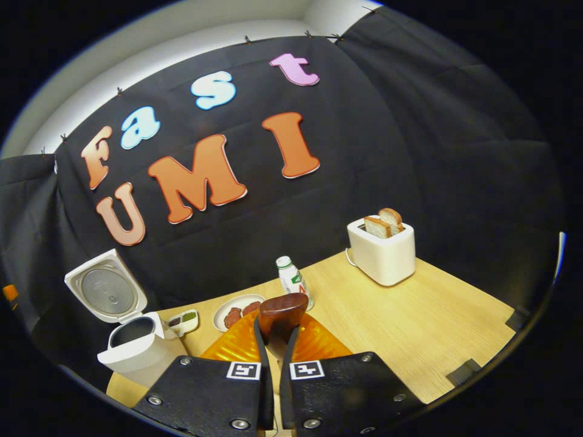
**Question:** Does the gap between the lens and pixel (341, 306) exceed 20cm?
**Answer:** yes

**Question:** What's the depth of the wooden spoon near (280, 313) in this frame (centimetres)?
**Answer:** 10.0cm

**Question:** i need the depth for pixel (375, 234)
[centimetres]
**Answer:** 49.6cm

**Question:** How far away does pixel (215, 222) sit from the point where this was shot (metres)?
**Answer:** 0.755m

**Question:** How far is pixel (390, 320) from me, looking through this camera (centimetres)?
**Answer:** 34.6cm

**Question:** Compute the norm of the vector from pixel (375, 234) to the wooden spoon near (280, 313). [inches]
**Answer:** 18.2in

